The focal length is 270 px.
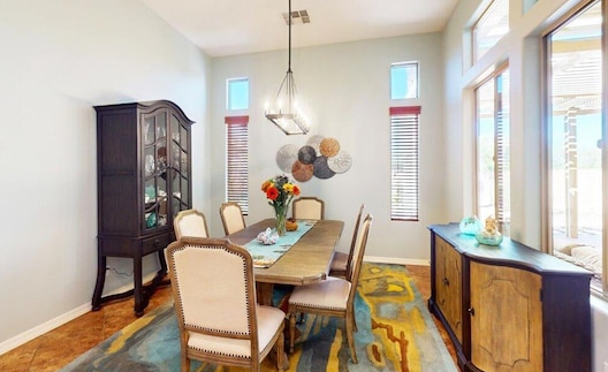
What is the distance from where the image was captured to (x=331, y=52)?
13.9ft

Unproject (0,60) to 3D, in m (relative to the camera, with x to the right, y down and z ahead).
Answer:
(-2.32, -0.97, 2.14)

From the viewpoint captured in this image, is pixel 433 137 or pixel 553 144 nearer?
pixel 553 144

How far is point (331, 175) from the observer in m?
4.25

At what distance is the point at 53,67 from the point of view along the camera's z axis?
2.48 meters

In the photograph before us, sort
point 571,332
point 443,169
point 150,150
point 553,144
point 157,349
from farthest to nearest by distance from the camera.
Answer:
point 443,169 > point 150,150 > point 157,349 > point 553,144 > point 571,332

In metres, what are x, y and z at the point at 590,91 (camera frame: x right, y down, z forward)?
(1.69, -0.56, 1.53)

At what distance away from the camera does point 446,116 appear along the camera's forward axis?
374 centimetres

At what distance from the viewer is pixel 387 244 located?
415 centimetres

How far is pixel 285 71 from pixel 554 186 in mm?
3792

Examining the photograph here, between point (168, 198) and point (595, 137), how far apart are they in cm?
371

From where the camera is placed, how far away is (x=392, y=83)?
161 inches

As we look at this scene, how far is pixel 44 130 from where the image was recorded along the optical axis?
2.44 meters

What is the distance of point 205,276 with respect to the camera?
1.45m

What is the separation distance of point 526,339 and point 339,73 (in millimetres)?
3826

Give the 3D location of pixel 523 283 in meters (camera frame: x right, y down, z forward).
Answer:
(1.27, 0.56, 1.55)

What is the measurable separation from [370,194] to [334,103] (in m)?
1.53

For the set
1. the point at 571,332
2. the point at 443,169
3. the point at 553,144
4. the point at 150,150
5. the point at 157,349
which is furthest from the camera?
the point at 443,169

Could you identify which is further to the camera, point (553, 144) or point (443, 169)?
point (443, 169)

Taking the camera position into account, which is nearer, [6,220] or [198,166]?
[6,220]

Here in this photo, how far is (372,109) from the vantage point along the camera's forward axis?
13.5ft

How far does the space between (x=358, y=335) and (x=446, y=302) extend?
81cm

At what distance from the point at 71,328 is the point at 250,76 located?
154 inches
